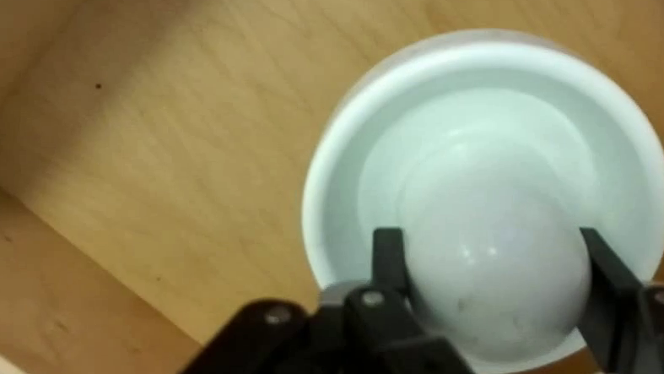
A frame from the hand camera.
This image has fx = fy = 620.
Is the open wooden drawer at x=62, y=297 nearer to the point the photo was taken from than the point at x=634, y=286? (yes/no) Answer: No
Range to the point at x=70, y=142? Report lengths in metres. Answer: The point at x=70, y=142 sits about 0.361 metres away.
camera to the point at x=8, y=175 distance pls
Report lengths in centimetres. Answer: 37.7 centimetres.
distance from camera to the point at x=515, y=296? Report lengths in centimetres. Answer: Somewhere near 14.8 centimetres.
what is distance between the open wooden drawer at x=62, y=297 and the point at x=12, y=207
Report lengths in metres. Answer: Estimated: 0.063 metres.
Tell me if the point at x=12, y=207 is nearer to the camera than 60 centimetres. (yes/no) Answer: Yes
